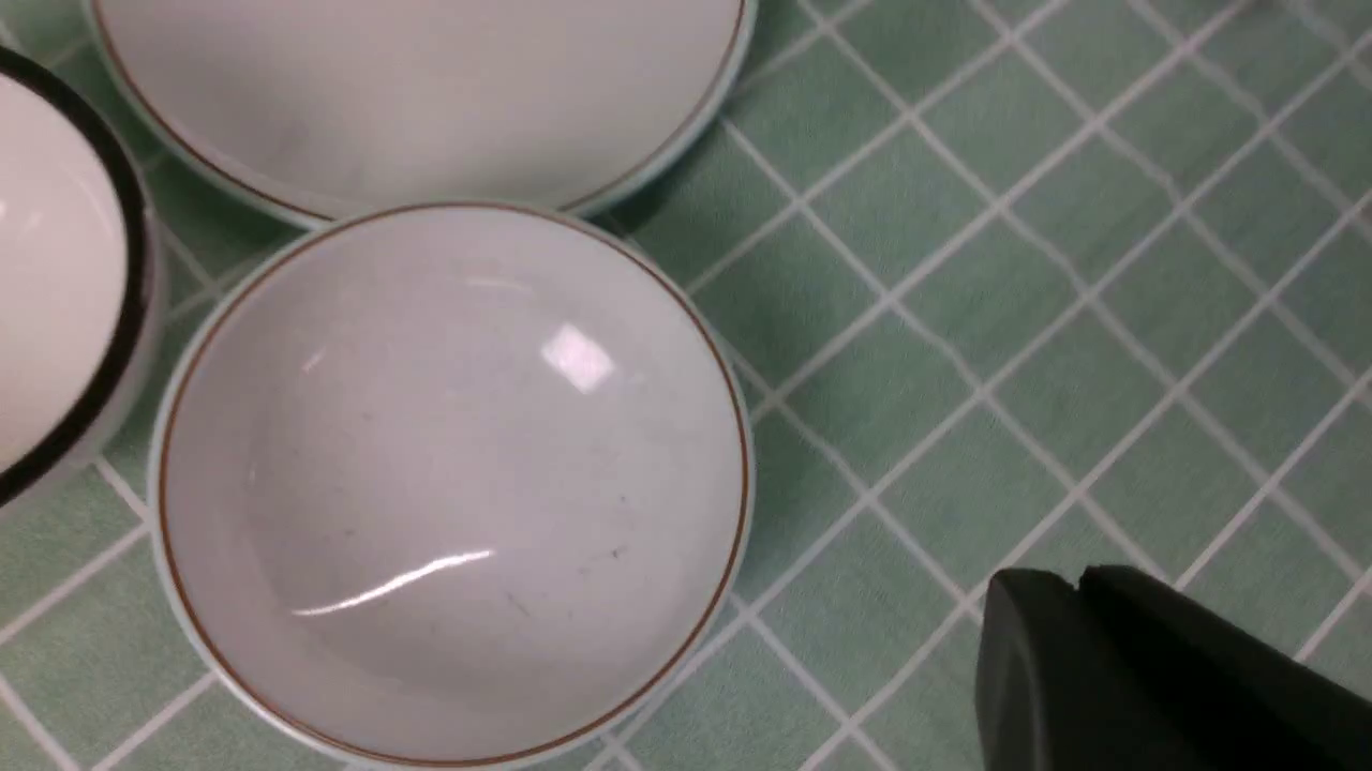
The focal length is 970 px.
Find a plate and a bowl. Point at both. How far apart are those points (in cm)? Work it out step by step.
Plate: pixel (418, 96), depth ≈ 27.7 cm
Bowl: pixel (450, 482), depth ≈ 26.1 cm
Gap in the image plane ≈ 11.0 cm
Depth gap = 27.7 - 26.1 = 1.6 cm
Straight-line distance = sqrt(gap in the image plane^2 + depth gap^2) = sqrt(11.0^2 + 1.6^2) = 11.1 cm
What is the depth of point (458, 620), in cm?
25.2
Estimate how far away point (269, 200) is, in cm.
25.5
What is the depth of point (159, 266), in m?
0.219
